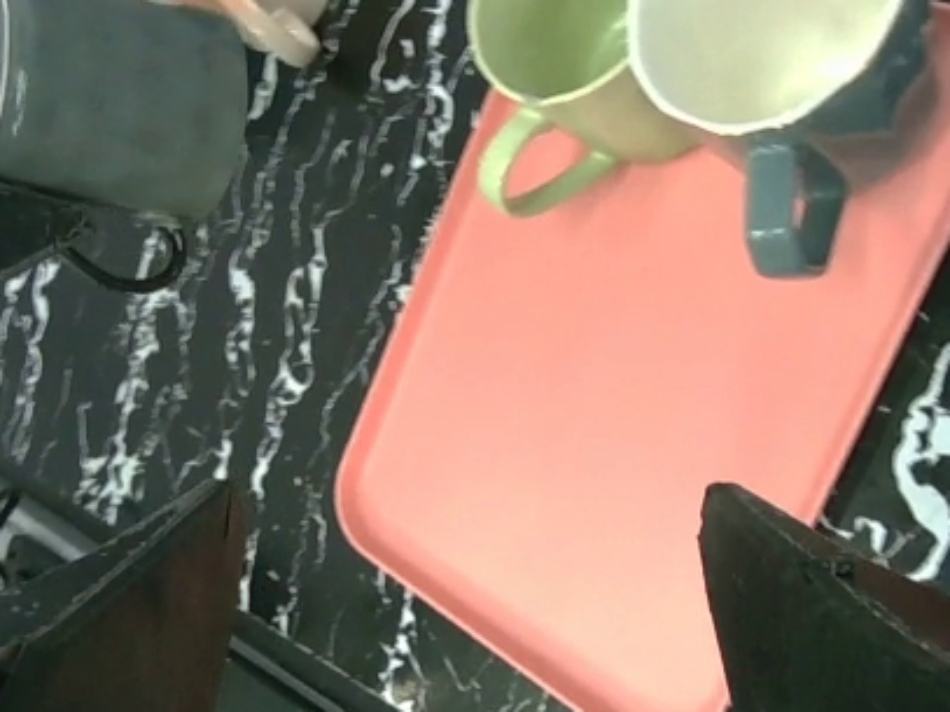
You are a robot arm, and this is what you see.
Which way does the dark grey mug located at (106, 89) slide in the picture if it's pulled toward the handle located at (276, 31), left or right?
right
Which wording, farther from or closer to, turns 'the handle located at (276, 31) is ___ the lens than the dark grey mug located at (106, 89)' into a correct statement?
farther from
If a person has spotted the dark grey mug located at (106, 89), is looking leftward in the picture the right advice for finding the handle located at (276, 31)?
no
